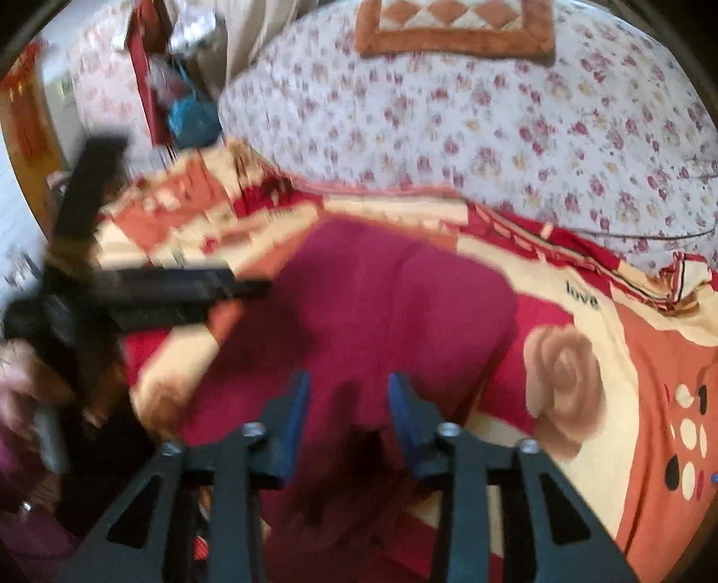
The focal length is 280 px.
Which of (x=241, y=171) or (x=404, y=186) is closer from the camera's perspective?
(x=404, y=186)

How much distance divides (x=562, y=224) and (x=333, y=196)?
420mm

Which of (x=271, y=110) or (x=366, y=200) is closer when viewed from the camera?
(x=366, y=200)

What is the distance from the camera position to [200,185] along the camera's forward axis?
52.3 cm

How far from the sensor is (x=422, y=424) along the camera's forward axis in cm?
7.9

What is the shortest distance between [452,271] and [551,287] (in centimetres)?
20.1

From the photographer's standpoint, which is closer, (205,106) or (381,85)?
(381,85)

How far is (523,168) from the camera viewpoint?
325 mm

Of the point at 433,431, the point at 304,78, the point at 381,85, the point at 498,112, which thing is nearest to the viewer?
the point at 433,431

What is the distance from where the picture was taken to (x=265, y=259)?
0.371 meters

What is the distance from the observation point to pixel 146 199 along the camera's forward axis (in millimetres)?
491

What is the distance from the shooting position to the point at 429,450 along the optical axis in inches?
2.75

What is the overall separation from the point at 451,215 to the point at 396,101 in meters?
0.251

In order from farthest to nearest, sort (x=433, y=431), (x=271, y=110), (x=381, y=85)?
1. (x=271, y=110)
2. (x=381, y=85)
3. (x=433, y=431)

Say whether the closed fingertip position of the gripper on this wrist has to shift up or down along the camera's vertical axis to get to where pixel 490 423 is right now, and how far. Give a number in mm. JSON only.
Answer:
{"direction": "down", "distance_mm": 47}

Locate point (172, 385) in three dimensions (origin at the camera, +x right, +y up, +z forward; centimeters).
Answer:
(-19.0, -8.6, 24.7)

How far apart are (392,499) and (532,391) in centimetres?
14.0

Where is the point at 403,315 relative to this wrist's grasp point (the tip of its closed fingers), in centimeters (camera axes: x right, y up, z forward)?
(3.3, 3.1, 3.7)

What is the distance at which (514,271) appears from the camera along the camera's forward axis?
0.987ft

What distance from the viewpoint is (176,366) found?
265mm

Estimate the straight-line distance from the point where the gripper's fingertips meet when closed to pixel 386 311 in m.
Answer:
0.063

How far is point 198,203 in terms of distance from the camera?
504mm

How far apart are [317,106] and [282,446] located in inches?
26.73

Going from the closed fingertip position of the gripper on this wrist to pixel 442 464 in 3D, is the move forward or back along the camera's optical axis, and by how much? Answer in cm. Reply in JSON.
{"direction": "back", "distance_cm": 6.4}

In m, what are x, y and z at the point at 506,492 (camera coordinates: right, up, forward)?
(0.048, -0.056, 0.058)

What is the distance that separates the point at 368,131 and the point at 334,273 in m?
0.396

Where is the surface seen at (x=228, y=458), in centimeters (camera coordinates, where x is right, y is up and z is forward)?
(-3.2, -4.1, 6.2)
